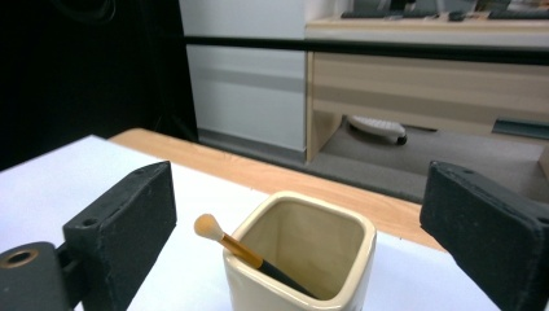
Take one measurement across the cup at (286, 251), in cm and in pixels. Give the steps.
Actual size ≈ 9.0 cm
Endpoints: (223, 251), (373, 251)
Apparent size = 373 − 223 = 150 px
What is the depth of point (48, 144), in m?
1.25
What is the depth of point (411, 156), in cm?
162.0
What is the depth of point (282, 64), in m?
1.44
